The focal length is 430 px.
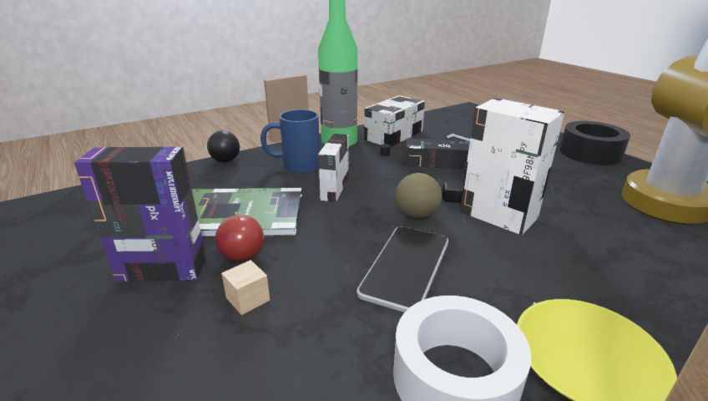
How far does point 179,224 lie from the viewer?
471mm

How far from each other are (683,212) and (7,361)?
83.5cm

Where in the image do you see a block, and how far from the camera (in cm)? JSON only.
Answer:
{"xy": [245, 286], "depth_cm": 44.9}

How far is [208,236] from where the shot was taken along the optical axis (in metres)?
0.589

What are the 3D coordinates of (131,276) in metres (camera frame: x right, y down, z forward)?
(-0.263, 0.089, 0.504)

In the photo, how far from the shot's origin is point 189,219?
0.485 m

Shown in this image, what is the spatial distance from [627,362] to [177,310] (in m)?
0.454

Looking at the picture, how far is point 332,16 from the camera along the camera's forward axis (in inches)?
30.50

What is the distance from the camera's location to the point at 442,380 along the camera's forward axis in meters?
0.333

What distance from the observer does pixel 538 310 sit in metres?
0.436

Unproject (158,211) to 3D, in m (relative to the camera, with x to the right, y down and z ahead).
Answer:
(-0.212, 0.012, 0.462)

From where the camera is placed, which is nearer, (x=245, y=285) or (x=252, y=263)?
(x=245, y=285)

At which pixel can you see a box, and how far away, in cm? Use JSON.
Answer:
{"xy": [333, 167], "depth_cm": 64.5}

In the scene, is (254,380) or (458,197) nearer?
(254,380)

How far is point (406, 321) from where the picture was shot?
1.271 ft

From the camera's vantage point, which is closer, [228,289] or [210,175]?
[228,289]

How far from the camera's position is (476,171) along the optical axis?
604 millimetres

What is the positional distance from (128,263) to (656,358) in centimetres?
55.1

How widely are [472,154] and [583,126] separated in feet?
1.320

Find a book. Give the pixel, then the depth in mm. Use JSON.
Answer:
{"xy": [251, 202], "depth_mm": 649}
